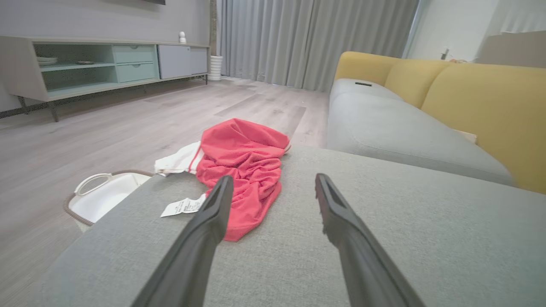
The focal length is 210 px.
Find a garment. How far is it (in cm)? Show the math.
Pixel: (243, 170)
Endpoints: (195, 173), (280, 188)
Size in pixels = sqrt((280 - 195)**2 + (188 - 173)**2) = 86 px
Real size ~ 13.8 cm
Depth = focal length * real size / size in pixels = 210 * 13.8 / 86 = 33.7 cm
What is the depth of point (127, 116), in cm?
156.8
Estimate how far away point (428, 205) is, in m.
0.335
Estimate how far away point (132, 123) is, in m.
1.467
